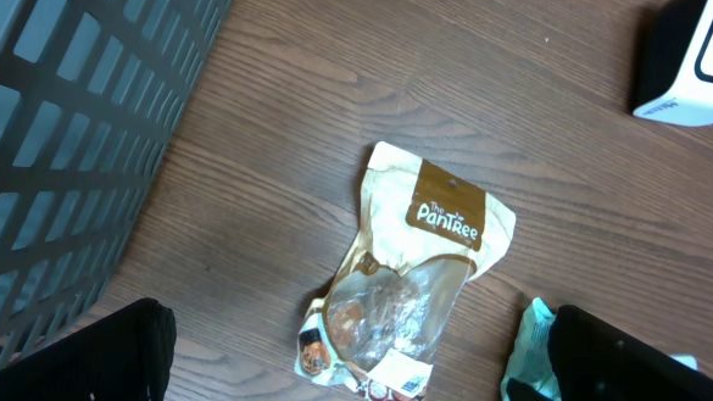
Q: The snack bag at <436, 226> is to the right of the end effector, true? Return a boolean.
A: True
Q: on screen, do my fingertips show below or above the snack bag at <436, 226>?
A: Below
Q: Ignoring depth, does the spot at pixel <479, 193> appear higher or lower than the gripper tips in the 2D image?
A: Higher
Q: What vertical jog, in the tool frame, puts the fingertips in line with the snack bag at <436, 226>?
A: Down 10.6 cm
